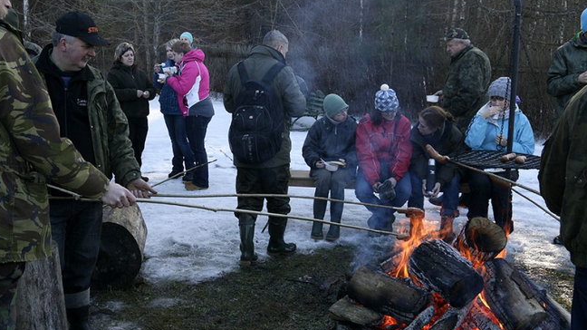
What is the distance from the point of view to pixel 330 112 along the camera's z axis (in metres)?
6.75

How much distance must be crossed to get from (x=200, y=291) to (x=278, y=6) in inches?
672

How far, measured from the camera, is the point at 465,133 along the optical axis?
7031 mm

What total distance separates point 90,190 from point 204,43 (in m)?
19.6

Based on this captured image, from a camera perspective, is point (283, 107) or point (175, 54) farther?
point (175, 54)

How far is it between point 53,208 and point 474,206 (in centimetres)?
446

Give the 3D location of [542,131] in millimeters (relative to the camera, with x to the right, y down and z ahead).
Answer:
(5043, -687, 12679)

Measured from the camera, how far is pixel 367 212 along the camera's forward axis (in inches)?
293

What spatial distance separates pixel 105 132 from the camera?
12.5 feet

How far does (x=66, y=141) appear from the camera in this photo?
262 cm

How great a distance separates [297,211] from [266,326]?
3.18m

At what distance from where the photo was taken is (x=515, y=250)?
637 centimetres

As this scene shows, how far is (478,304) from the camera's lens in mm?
4372

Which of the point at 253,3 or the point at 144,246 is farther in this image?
the point at 253,3

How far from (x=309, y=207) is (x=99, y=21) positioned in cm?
1406

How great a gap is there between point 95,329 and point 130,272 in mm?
775

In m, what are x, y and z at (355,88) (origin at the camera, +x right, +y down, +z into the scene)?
(1.64, -2.03, 16.31)

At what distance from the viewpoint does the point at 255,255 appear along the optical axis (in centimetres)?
586

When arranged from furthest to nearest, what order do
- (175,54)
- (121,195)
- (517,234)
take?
(175,54), (517,234), (121,195)

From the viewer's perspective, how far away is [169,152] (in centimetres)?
1125

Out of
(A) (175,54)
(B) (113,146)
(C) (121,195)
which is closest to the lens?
(C) (121,195)

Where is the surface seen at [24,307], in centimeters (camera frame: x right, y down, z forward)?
(-141, 75, 311)

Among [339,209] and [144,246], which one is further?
[339,209]
